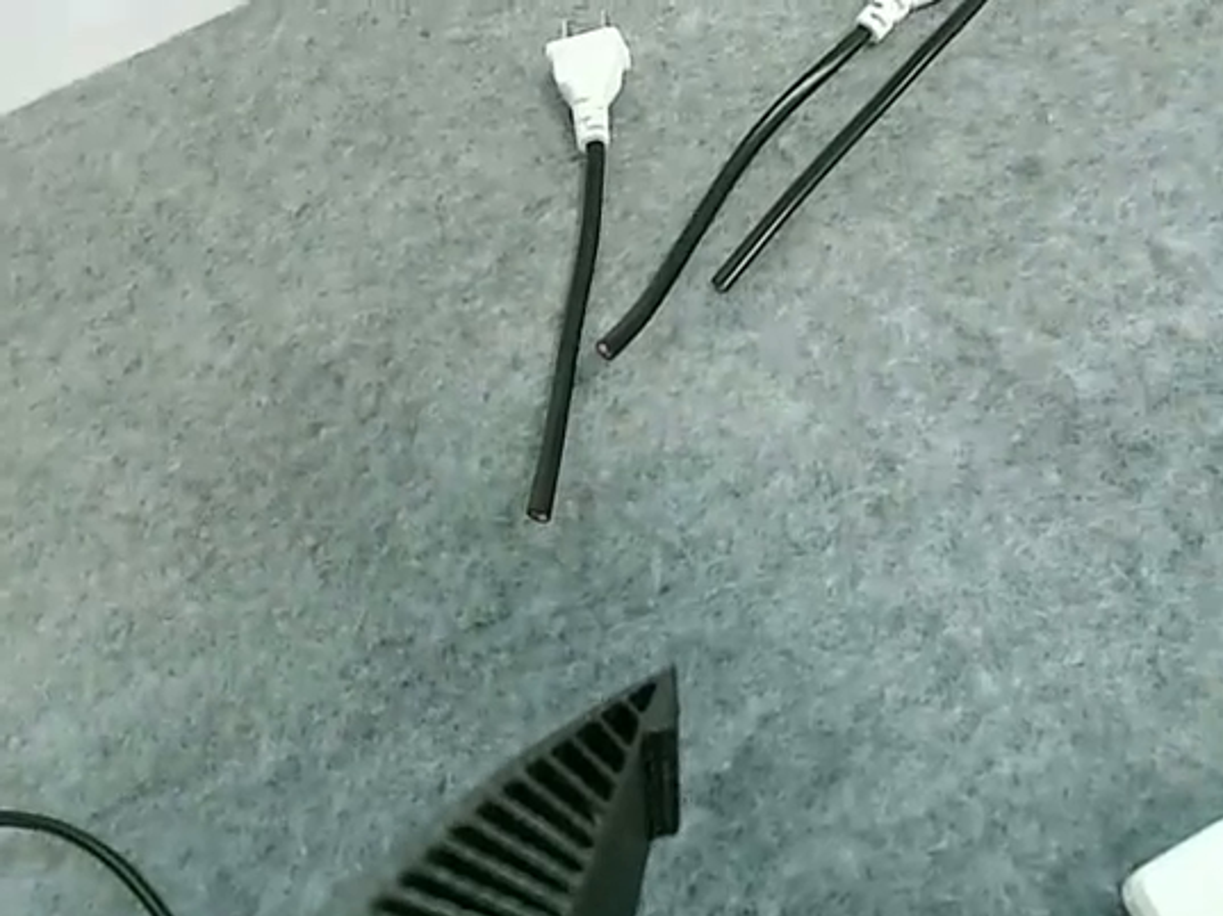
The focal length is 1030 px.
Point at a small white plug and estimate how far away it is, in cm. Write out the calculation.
Pixel: (588, 62)
Edge pixels: (563, 97), (623, 77)
Size in pixels = sqrt((623 - 563)**2 + (97 - 77)**2) = 63 px
Real size ~ 1.8 cm
Distance from the camera = focal length * real size / size in pixels = 1030 * 1.8 / 63 = 29.4 cm
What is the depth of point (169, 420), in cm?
29.1
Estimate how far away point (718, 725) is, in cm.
21.2
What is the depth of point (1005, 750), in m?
0.197
